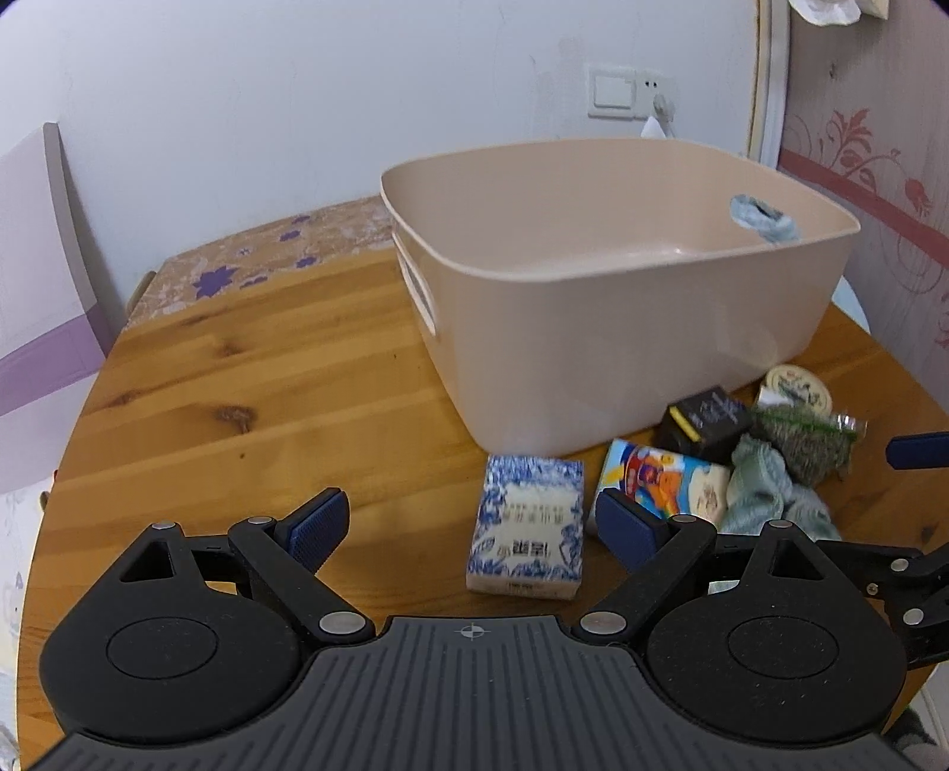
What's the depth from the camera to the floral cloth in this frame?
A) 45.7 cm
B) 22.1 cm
A

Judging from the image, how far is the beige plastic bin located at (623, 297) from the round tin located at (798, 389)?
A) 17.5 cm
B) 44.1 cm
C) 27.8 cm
A

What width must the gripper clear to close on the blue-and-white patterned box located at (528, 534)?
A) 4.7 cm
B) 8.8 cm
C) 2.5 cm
A

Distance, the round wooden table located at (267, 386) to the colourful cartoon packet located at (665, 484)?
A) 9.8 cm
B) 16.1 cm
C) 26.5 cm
C

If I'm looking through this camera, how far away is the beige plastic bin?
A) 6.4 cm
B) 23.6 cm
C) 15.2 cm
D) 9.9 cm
C

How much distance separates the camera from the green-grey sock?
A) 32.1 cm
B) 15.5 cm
B

